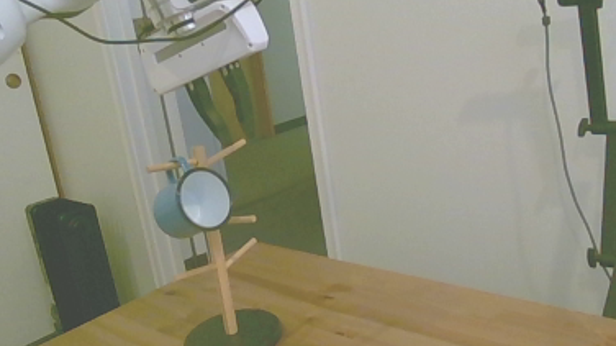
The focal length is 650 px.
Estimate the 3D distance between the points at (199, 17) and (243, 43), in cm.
6.8
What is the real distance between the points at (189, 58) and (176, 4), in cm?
7.6
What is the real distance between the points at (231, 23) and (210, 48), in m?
0.050
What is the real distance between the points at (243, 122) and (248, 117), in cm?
1.1
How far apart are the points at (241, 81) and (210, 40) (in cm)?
6.6
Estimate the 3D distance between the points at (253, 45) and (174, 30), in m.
0.114
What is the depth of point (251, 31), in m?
0.786
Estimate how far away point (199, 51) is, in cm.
83.5
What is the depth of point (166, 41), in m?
0.857
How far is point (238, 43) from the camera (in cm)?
80.0
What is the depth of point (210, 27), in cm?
81.6
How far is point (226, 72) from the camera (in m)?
0.834
